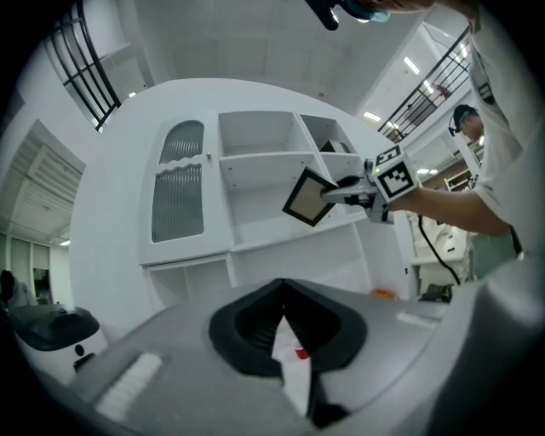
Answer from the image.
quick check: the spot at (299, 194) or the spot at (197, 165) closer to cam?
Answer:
the spot at (299, 194)
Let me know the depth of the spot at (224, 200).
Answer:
43.7 cm
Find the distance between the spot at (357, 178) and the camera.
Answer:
26.1 cm
